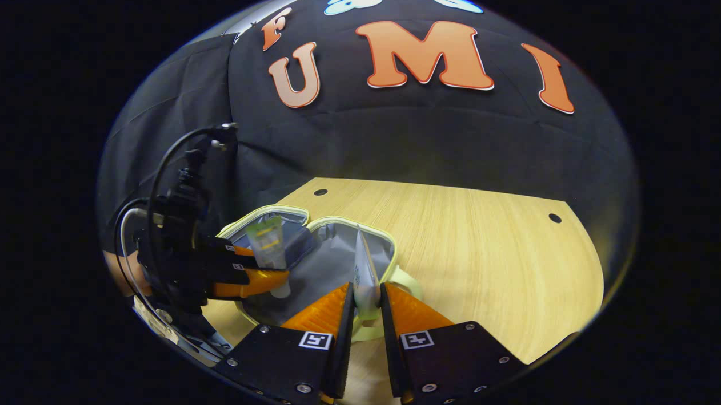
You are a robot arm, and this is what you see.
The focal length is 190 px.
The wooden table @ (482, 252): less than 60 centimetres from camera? yep
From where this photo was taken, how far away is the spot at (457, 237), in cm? Close to 38.2 centimetres.
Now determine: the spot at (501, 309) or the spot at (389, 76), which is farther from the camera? The spot at (389, 76), it's more distant.
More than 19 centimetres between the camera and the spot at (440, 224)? yep
